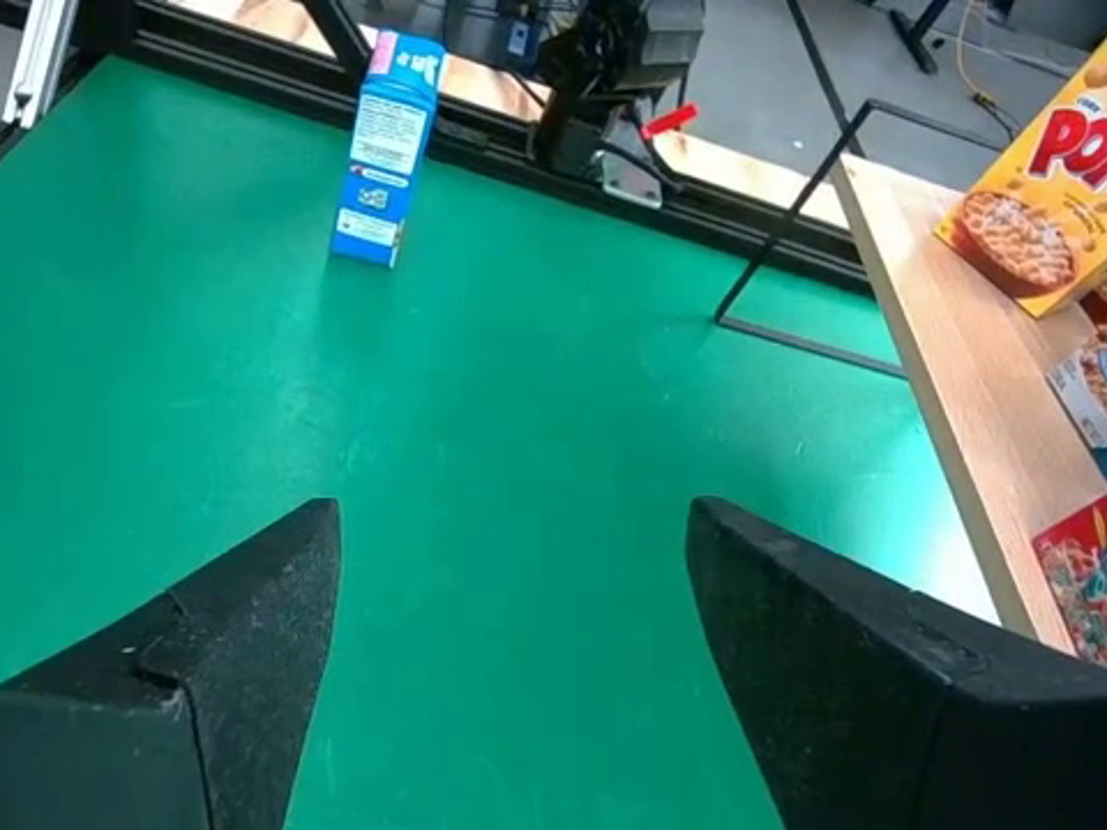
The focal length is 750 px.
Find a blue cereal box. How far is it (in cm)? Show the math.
Pixel: (407, 68)
Edge pixels: (351, 139), (420, 156)
Size in pixels = sqrt((420 - 351)**2 + (156 - 139)**2) = 71 px
Real size ~ 4.0 cm
Distance = focal length * real size / size in pixels = 750 * 4.0 / 71 = 42.3 cm
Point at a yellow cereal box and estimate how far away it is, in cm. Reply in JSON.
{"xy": [1089, 187], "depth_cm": 35.0}
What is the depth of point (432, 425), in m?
0.42
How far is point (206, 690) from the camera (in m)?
0.06
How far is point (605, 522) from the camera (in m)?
0.42
